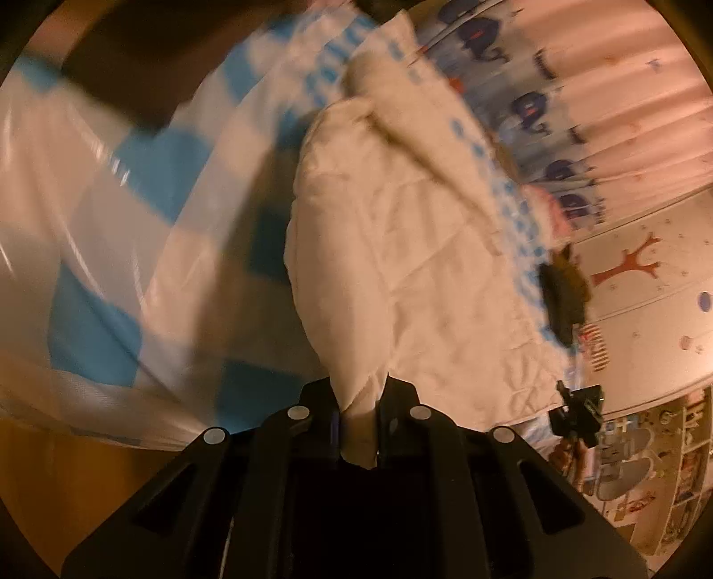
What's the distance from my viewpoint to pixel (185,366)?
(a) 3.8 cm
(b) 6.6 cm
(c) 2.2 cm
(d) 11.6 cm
d

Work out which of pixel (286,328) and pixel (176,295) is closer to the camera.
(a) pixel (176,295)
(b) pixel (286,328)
a

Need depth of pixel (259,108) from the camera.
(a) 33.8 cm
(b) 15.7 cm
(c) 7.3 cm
b

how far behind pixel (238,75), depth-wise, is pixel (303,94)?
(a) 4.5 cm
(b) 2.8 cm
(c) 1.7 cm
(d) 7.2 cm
d

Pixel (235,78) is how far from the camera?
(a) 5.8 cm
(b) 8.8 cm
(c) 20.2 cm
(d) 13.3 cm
d

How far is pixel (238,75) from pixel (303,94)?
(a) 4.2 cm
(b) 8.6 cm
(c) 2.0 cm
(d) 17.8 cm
b

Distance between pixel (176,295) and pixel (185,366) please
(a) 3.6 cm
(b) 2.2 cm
a

